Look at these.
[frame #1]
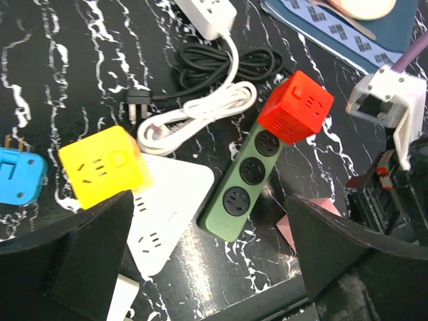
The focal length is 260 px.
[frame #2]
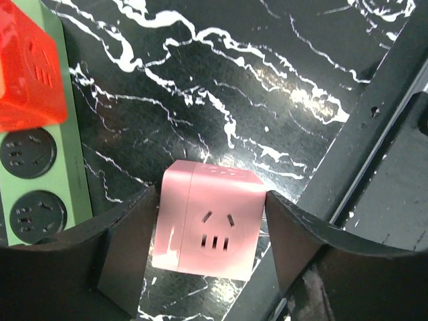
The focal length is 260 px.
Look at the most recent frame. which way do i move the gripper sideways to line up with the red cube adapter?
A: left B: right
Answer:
A
